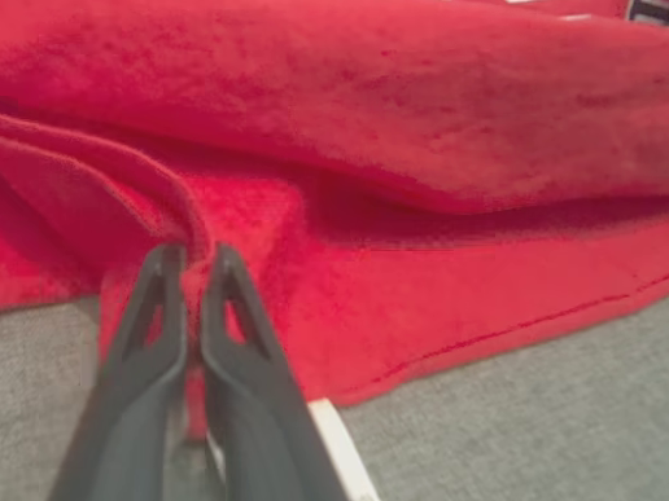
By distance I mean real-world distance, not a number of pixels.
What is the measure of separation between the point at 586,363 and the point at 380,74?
3.30 inches

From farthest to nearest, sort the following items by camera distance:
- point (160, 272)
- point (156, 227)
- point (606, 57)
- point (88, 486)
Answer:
point (606, 57)
point (156, 227)
point (160, 272)
point (88, 486)

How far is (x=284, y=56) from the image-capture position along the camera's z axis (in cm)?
11.4

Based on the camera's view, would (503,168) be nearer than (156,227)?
No

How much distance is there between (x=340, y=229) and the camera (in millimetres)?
146

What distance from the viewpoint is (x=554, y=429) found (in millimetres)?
147

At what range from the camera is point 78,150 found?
0.108 meters

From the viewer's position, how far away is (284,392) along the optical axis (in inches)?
2.92

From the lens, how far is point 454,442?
0.451ft

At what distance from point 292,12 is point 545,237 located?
8.9 cm

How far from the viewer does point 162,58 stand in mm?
109

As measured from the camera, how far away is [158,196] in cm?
11.0

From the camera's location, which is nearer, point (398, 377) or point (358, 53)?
point (358, 53)

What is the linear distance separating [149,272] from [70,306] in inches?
1.83

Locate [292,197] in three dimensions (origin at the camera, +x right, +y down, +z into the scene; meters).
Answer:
(-0.009, -0.011, 0.133)

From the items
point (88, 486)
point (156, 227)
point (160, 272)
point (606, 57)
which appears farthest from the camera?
point (606, 57)

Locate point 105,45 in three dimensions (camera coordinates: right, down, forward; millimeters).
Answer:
(-40, -36, 105)

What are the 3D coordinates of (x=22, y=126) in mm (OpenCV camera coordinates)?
(-55, -22, 105)

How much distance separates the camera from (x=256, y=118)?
0.388ft

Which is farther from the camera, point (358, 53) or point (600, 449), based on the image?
point (600, 449)

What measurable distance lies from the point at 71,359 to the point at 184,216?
1.47 inches

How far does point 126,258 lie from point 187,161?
0.023 metres
